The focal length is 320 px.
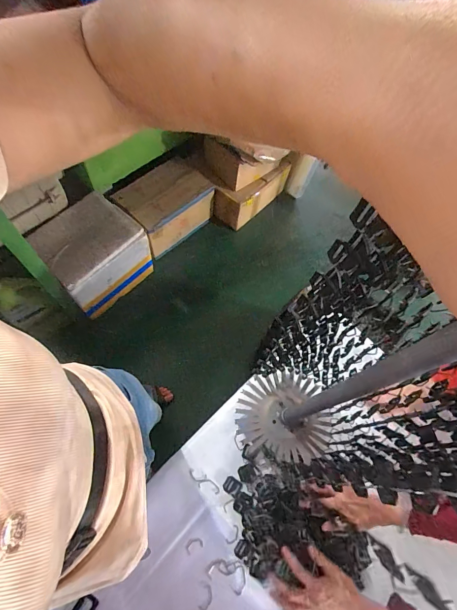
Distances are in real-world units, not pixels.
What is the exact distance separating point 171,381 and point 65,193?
0.87m

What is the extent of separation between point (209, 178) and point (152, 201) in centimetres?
30.5

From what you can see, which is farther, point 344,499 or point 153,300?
point 153,300

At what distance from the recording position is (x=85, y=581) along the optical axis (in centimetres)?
36.5

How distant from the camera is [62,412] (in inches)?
9.53

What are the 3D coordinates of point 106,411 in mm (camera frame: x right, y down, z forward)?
(-158, 138, 420)

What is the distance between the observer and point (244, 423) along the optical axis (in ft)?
2.25

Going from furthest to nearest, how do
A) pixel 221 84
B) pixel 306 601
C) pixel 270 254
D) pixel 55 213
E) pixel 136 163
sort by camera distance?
pixel 270 254 → pixel 136 163 → pixel 55 213 → pixel 306 601 → pixel 221 84

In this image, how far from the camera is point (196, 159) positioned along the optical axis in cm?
152.4

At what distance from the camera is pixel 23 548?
7.62 inches

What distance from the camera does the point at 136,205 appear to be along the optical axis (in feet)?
4.87

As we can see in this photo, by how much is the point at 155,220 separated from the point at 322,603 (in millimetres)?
1397

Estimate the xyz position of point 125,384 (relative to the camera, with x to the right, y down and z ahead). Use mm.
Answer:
(-187, 145, 592)

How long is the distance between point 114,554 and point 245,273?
1.35 meters

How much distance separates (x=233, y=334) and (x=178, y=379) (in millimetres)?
315

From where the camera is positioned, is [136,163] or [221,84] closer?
[221,84]

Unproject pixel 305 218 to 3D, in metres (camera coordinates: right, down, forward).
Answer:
(0.481, -0.546, 2.041)

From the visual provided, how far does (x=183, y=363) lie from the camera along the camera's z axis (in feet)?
4.80

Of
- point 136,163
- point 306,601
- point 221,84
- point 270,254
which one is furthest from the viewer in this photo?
point 270,254

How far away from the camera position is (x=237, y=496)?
26.03 inches

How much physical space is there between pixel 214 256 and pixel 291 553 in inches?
50.97

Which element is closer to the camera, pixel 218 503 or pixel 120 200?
pixel 218 503

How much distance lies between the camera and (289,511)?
0.64 m
